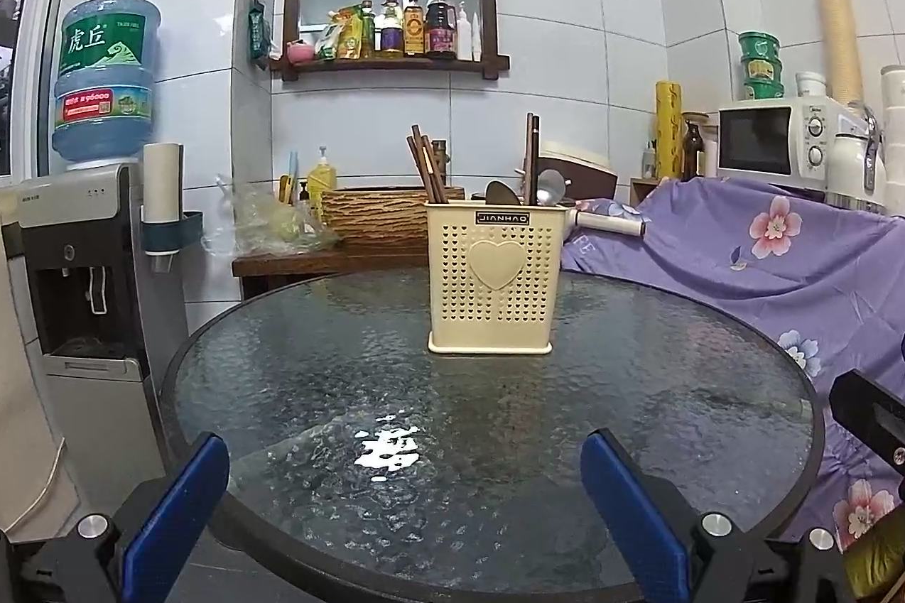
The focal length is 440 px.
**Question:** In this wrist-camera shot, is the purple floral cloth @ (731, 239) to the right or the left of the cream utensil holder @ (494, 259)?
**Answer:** right

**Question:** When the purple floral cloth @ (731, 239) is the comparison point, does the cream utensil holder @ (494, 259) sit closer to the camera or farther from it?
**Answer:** closer

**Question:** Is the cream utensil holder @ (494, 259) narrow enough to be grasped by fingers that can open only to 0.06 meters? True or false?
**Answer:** False.

